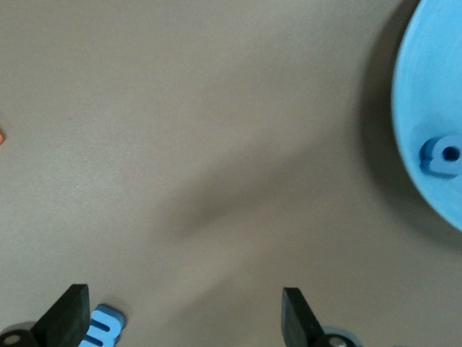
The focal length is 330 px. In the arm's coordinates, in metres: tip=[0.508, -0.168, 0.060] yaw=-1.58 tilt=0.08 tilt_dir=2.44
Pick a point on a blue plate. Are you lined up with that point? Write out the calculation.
Blue plate: pixel (434, 74)
Spot straight below the gripper: (196, 253)
Error right in the picture: about 0.150 m
Error up in the picture: about 0.116 m
Picture right, in the arm's axes = (cos(yaw), sin(yaw)) = (cos(-1.58), sin(-1.58)) = (-0.009, -1.000)
Picture up, in the arm's axes = (-sin(yaw), cos(yaw)) = (1.000, -0.009)
Move = error right * picture right + error up * picture up = 0.150 * (-0.009, -1.000) + 0.116 * (1.000, -0.009) = (0.115, -0.151) m
New position = tip + move = (0.508, -0.168) + (0.115, -0.151) = (0.623, -0.319) m
Distance to move = sqrt(0.115^2 + (-0.151)^2) = 0.190 m
Lined up (within 0.02 m)? 0.190 >= 0.02, so no
